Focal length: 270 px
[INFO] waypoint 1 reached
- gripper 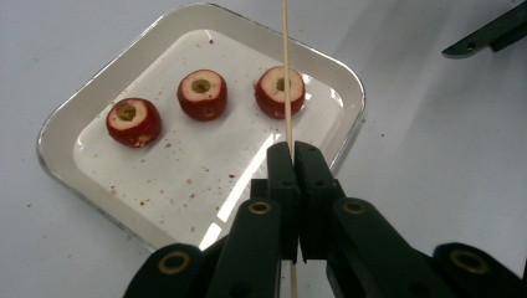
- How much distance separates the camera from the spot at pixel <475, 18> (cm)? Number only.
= 21.9
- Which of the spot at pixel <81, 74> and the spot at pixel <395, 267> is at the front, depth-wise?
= spot at pixel <395, 267>
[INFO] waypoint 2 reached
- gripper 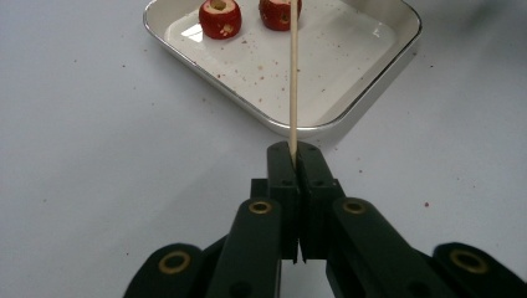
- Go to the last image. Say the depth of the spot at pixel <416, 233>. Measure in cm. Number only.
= 13.1
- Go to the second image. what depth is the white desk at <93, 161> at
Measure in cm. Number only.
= 14.1
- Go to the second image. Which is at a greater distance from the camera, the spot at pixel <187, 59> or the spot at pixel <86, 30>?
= spot at pixel <86, 30>
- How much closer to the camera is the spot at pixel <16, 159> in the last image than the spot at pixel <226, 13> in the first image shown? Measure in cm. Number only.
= 5.1
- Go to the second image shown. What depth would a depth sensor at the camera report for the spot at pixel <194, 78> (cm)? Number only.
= 17.3
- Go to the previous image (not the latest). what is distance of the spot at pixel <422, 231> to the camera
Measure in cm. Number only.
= 14.8
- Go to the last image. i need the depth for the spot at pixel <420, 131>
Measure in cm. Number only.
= 16.2
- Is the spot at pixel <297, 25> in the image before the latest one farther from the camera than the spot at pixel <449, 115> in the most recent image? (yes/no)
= yes
